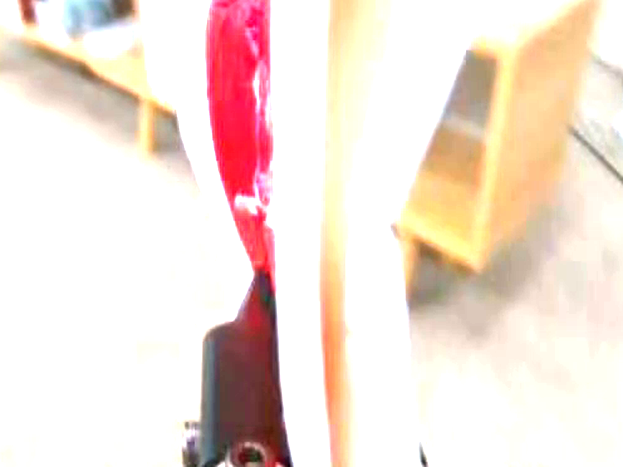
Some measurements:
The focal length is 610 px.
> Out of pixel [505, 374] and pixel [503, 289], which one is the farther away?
pixel [503, 289]
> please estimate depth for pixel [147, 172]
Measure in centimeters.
140.8
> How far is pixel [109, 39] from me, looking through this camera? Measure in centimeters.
146.0
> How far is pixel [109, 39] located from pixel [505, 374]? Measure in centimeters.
104.7
